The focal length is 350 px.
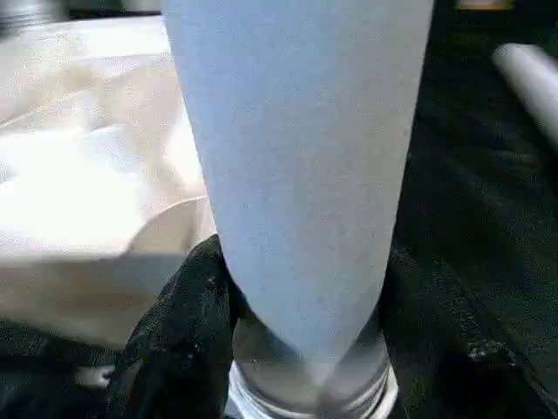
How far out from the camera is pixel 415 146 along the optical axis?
31.2 cm

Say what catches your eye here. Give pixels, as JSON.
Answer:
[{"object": "standing leg", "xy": [296, 167]}]

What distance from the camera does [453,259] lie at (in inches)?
8.21

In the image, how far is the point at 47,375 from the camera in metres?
0.164

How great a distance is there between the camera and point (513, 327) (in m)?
0.172

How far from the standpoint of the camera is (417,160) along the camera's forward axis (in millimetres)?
294

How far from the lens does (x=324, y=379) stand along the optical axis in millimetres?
91

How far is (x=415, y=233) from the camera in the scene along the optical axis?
227 mm

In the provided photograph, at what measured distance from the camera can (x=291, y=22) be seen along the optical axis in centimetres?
4.2
